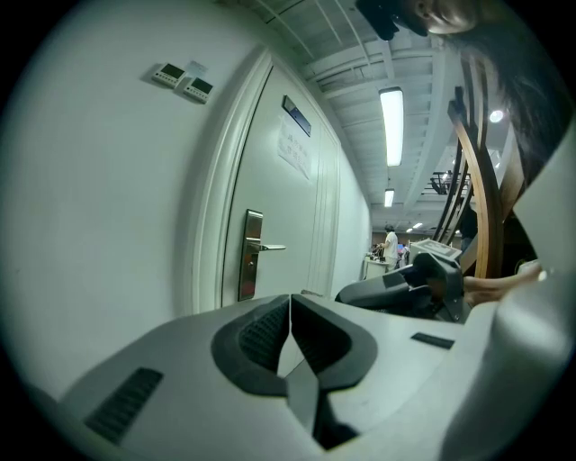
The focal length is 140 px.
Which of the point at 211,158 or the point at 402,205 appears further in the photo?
the point at 402,205

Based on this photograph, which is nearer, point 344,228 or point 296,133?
point 296,133

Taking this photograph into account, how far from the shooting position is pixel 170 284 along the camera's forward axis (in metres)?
0.265

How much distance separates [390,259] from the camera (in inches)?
109.84

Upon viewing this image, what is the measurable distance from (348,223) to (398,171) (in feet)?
5.994

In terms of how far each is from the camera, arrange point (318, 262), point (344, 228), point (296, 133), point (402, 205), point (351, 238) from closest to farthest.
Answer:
point (296, 133)
point (318, 262)
point (344, 228)
point (351, 238)
point (402, 205)

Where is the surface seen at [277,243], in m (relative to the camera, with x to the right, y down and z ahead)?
(-0.049, 0.058, 0.588)

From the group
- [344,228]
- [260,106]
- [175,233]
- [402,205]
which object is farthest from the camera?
[402,205]

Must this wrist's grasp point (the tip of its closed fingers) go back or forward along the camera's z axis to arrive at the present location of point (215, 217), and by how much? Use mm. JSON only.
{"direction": "forward", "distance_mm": 246}

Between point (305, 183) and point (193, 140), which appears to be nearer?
point (193, 140)

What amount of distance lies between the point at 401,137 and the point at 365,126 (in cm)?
51.3

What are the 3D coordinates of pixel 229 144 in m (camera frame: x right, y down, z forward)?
(-0.184, -0.269, 0.364)

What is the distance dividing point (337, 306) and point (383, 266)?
3.487 meters

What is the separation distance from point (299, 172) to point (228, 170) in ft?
1.371

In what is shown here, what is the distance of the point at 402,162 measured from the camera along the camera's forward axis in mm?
1857

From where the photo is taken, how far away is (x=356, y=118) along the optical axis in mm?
1261

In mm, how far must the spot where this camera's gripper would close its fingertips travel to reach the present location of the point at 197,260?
316

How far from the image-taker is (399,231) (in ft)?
13.568

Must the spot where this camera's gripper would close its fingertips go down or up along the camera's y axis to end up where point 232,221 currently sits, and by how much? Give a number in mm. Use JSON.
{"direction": "up", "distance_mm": 83}

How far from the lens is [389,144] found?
1.194m

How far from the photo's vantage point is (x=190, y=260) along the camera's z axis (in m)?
0.298

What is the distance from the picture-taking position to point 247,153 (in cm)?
43.6

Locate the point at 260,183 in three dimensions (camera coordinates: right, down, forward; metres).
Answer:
(-0.107, -0.179, 0.492)

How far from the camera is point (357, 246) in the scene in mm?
2327

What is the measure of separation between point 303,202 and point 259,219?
34.0 cm

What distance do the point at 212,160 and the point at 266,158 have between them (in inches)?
9.61

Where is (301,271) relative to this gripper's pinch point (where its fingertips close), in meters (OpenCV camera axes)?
(0.067, 0.185, 0.655)
